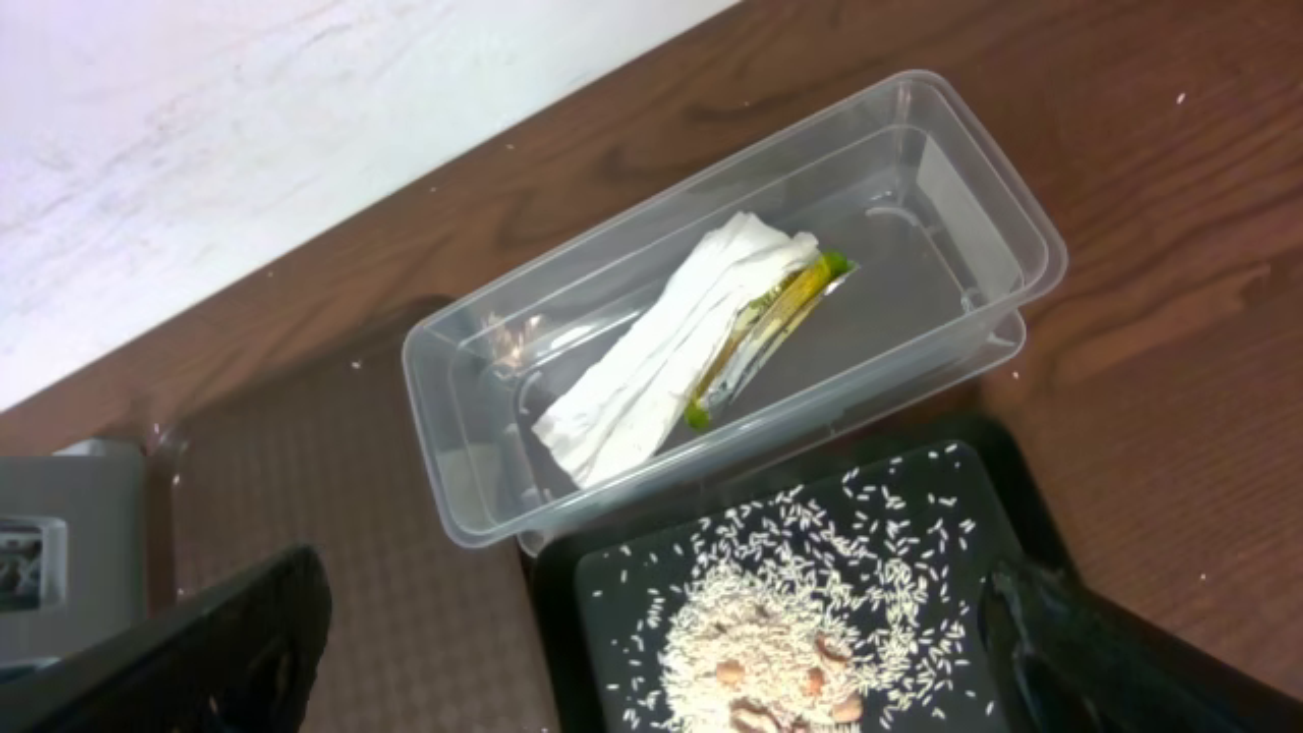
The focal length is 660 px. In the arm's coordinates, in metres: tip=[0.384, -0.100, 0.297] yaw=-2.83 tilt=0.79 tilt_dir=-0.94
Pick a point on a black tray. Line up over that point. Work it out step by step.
Black tray: pixel (585, 619)
Spot straight below the gripper: (810, 585)
Error right in the image ≈ -0.135 m
Error up in the image ≈ -0.021 m
Image right, in the arm's axes = (cos(yaw), sin(yaw)) = (cos(-2.83), sin(-2.83)) = (-0.952, -0.307)
Image up, in the arm's axes = (-sin(yaw), cos(yaw)) = (0.307, -0.952)
Move = error right * image right + error up * image up = -0.135 * (-0.952, -0.307) + (-0.021) * (0.307, -0.952) = (0.122, 0.061) m
Target = tip + move = (0.384, -0.100) + (0.122, 0.061) = (0.506, -0.039) m
Distance to move = sqrt(0.122^2 + 0.061^2) = 0.136 m
Lined up before moving (within 0.02 m)? 0.136 >= 0.02, so no
